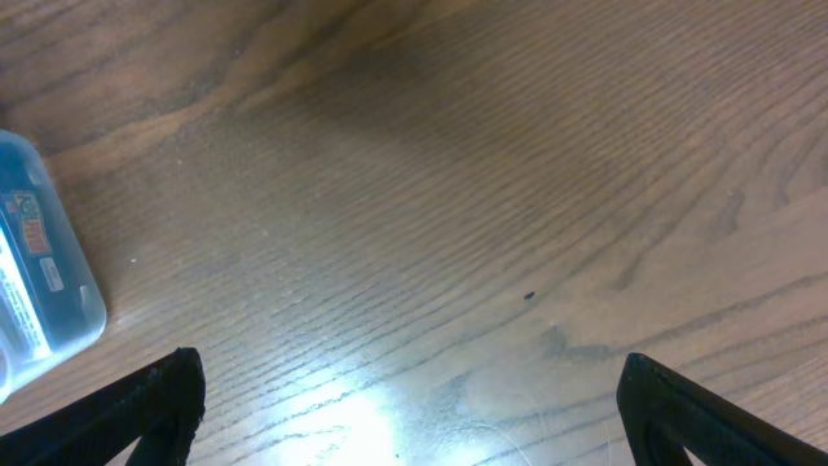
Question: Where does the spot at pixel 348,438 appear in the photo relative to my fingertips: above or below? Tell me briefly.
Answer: In the photo, the spot at pixel 348,438 is below the fingertips.

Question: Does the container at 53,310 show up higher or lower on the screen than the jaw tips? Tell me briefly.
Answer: The container at 53,310 is higher in the shot.

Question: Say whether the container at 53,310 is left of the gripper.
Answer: Yes

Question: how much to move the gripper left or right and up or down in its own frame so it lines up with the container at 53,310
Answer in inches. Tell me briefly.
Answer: Shift 6.3 in to the left and 1.5 in down.

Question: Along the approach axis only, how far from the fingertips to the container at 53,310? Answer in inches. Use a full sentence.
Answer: The fingertips would come level with the container at 53,310 after a forward move of 3.2 in.

